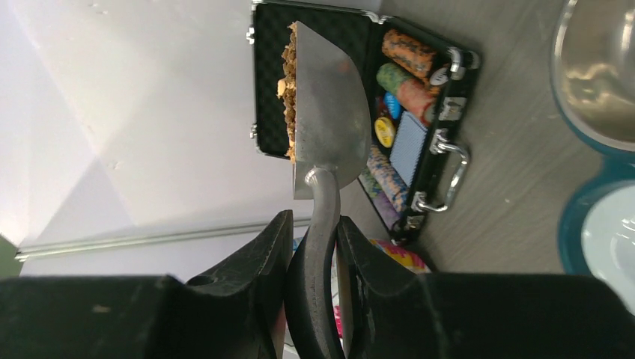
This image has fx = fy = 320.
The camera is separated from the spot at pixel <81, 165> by 30 inches.
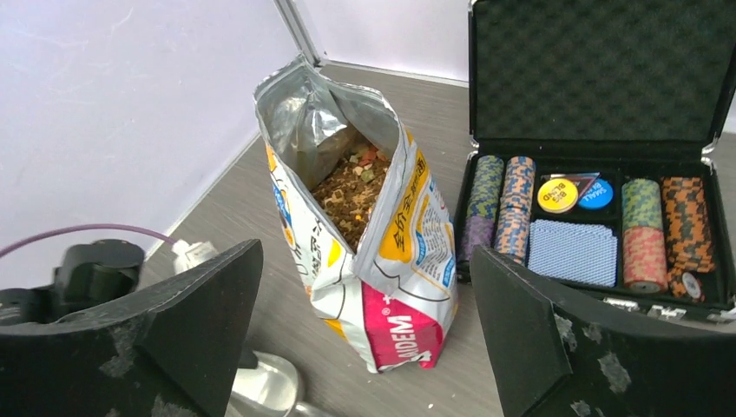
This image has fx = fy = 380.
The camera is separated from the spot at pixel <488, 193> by 20 inches.
